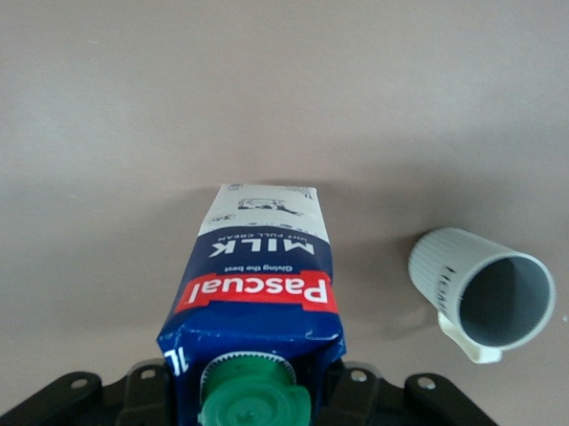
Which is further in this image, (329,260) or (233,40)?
(233,40)

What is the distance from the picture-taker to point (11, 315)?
36.0 cm

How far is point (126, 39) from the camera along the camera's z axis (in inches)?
12.60

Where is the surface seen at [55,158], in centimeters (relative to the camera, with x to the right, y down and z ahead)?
(-20.9, -5.0, 33.4)

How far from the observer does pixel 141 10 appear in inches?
12.47

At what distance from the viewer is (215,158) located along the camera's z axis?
0.345 m

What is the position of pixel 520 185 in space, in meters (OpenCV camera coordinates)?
(0.238, -0.028, 0.373)

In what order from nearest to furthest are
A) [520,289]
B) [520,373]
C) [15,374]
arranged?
[520,289], [15,374], [520,373]

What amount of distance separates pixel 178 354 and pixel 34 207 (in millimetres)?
302

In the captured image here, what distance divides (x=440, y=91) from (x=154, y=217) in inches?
11.62

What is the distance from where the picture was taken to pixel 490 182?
0.370 metres

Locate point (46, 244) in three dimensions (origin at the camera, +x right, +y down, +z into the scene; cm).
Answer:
(-22.8, 3.1, 34.9)

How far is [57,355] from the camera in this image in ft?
1.219

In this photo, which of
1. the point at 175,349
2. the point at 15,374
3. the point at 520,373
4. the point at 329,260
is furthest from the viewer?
the point at 520,373

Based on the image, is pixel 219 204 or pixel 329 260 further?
pixel 219 204

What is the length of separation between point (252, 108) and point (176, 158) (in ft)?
0.276

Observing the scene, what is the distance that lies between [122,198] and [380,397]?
30.6 cm

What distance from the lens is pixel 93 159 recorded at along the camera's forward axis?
33.7 centimetres

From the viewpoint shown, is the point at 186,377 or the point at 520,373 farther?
the point at 520,373

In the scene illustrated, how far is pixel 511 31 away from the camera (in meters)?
0.343

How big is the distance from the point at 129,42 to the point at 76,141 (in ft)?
0.330

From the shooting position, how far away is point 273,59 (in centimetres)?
33.2

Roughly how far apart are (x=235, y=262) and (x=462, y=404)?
0.093 m
